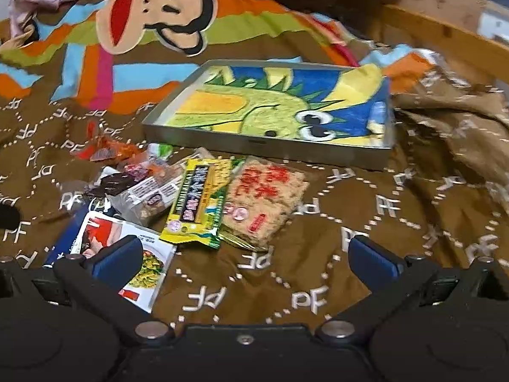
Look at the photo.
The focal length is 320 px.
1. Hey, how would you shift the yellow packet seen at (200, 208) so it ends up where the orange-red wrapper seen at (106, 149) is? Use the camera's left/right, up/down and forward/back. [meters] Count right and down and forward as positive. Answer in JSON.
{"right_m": -0.148, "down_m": -0.062, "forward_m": 0.108}
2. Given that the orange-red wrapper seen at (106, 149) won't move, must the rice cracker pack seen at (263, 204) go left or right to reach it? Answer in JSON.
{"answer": "left"}
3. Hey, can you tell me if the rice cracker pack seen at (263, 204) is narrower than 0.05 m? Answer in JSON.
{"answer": false}
